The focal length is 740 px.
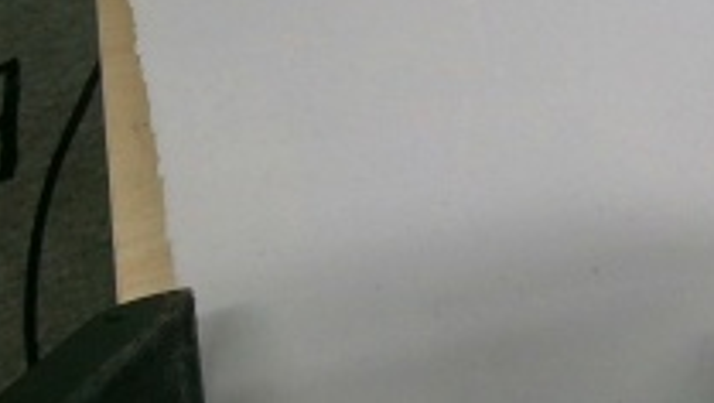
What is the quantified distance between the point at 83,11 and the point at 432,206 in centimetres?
118.8

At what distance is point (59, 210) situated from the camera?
39.40 inches

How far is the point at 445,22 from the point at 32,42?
115.4 cm

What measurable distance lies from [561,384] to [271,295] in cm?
4.6

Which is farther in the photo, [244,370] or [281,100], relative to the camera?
[281,100]

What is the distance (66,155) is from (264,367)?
3.320ft

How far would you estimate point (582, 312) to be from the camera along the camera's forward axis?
108 millimetres

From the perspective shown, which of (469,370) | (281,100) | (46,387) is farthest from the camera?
(281,100)

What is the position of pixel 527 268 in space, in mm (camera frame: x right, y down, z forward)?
(27, 10, 113)

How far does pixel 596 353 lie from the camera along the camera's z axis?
104mm

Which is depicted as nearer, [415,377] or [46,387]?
[46,387]

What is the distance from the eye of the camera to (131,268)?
0.129 m

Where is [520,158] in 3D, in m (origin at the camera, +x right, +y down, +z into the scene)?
(0.028, -0.007, 0.124)

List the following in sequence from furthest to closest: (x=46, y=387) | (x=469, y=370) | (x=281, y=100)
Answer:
(x=281, y=100) > (x=469, y=370) > (x=46, y=387)

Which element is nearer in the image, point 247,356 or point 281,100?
point 247,356

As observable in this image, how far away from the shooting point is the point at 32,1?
1.220 meters

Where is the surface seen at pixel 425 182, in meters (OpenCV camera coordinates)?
(0.012, -0.003, 0.124)

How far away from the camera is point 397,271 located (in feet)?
0.379

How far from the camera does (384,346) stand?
0.109 m

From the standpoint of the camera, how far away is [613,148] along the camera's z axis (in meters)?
0.123

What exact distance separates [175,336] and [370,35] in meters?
0.077

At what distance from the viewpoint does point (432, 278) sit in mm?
114
